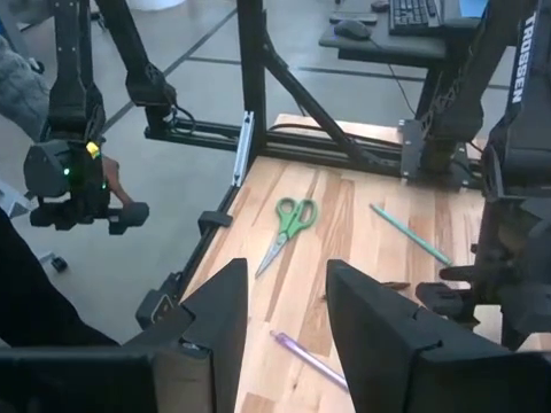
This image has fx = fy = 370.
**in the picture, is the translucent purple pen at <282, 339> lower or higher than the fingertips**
Lower

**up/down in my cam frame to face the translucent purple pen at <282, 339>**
Down

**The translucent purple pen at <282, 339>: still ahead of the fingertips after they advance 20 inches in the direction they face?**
No

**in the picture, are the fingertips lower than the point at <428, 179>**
Yes

